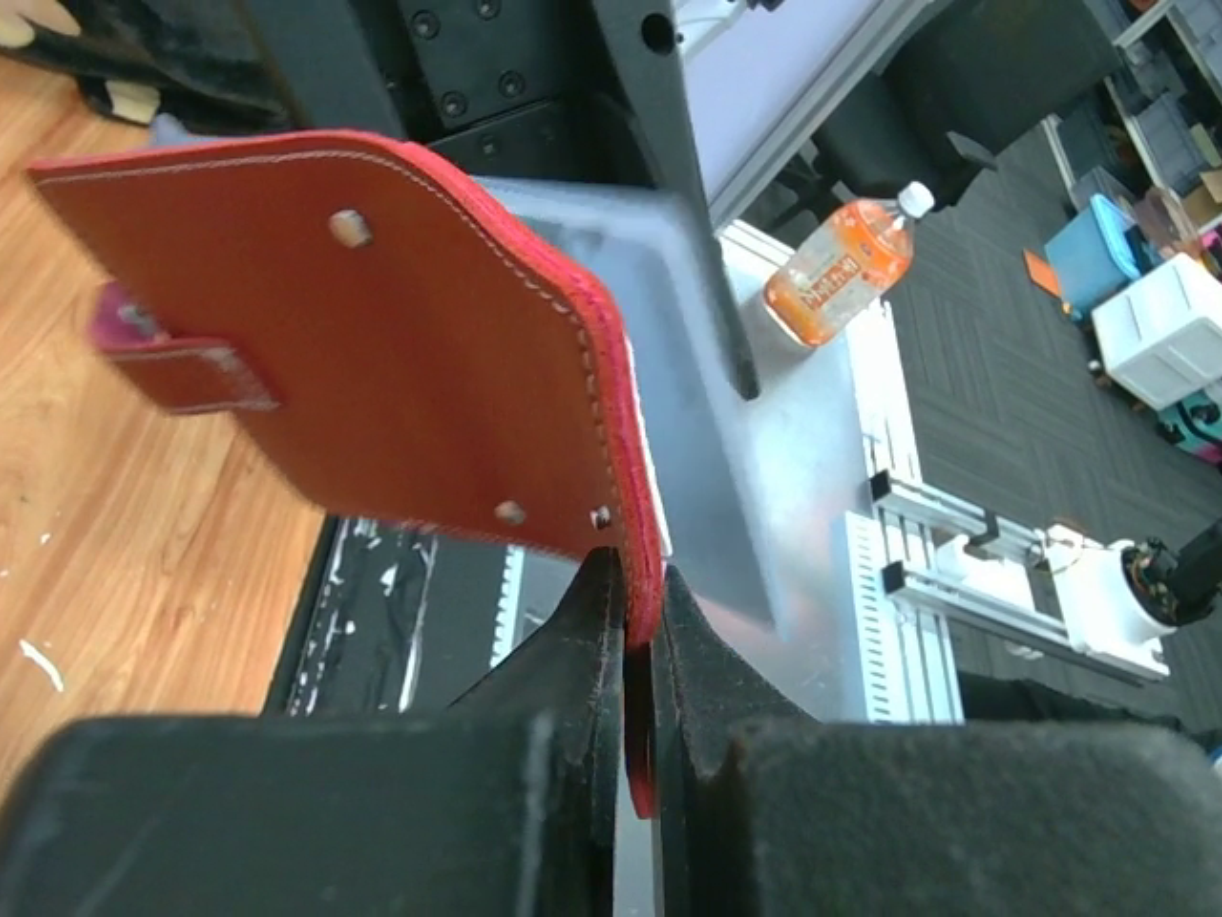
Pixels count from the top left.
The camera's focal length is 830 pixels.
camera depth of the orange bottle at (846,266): 0.841 metres
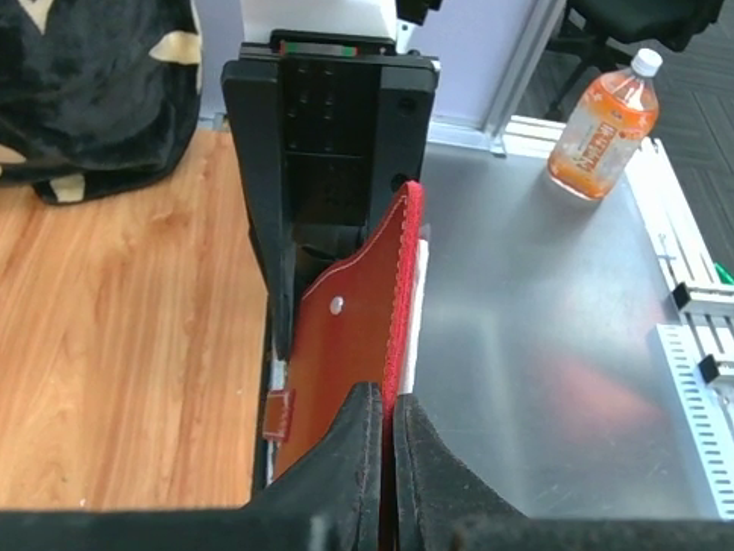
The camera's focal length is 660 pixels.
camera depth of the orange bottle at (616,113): 0.805 metres
